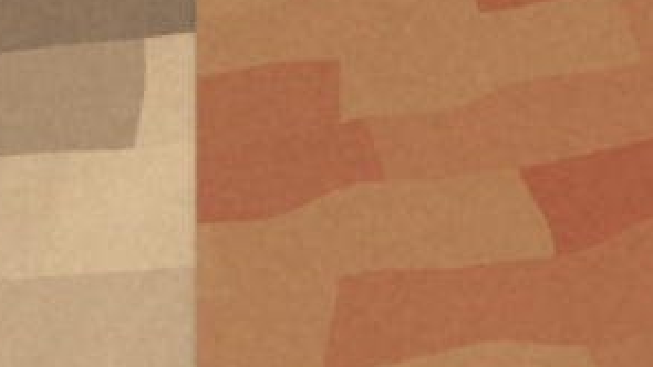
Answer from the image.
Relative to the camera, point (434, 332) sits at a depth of 8 inches.
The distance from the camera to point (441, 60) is 9 inches.
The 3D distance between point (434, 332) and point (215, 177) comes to 3 inches.
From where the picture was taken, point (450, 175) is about 9 inches away.
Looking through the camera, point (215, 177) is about 9 inches away.
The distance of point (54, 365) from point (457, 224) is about 4 inches.
